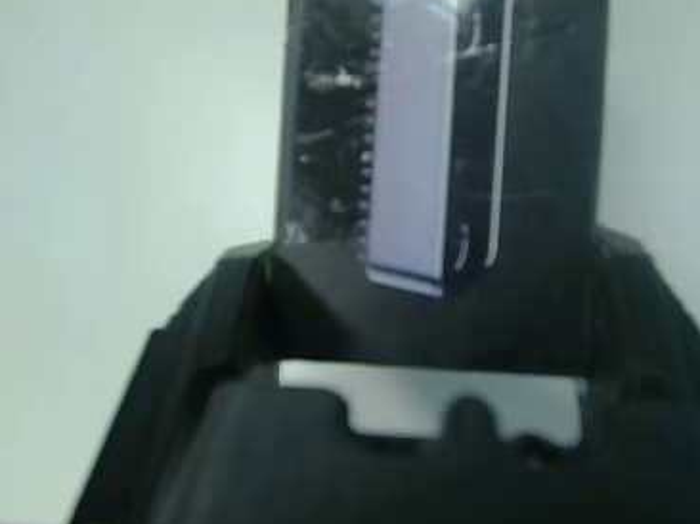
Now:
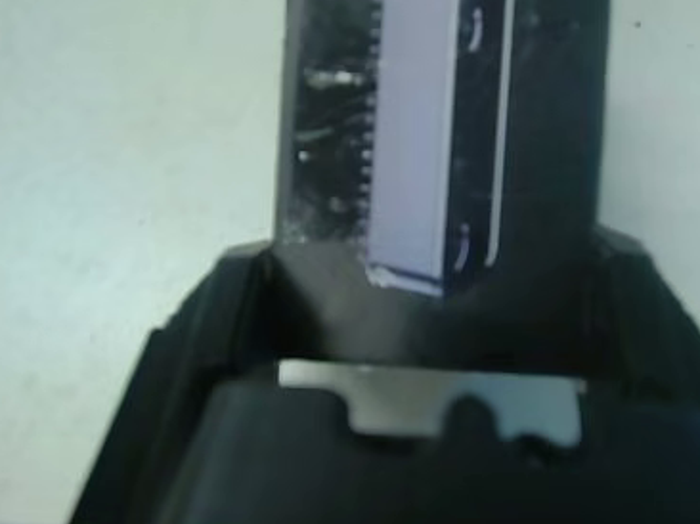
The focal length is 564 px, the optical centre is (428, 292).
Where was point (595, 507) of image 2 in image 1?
on the gripper
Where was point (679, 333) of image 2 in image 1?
on the gripper
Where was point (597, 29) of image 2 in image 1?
on the gripper
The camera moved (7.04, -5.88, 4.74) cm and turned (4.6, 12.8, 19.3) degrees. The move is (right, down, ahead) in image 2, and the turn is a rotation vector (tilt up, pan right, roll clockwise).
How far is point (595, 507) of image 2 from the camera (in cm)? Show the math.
Same point in image 1: it moves with the camera, so can't triangulate
Estimated depth: about 4.9 cm
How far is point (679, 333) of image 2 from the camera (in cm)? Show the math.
Same point in image 1: it moves with the camera, so can't triangulate
Estimated depth: about 8.3 cm
